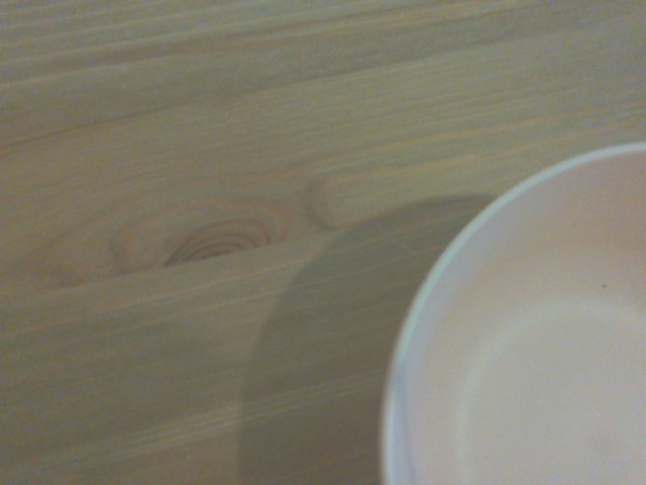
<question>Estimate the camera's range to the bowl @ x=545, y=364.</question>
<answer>The depth is 157 millimeters.</answer>
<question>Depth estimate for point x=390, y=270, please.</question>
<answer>Estimated at 168 millimeters.</answer>
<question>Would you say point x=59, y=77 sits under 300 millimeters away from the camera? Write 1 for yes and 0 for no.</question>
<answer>1</answer>
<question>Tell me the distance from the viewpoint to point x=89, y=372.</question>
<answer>Roughly 156 millimeters.</answer>
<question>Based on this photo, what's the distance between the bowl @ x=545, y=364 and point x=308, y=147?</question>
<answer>87 millimeters</answer>
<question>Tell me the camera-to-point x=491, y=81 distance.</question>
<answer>Roughly 184 millimeters from the viewpoint.</answer>
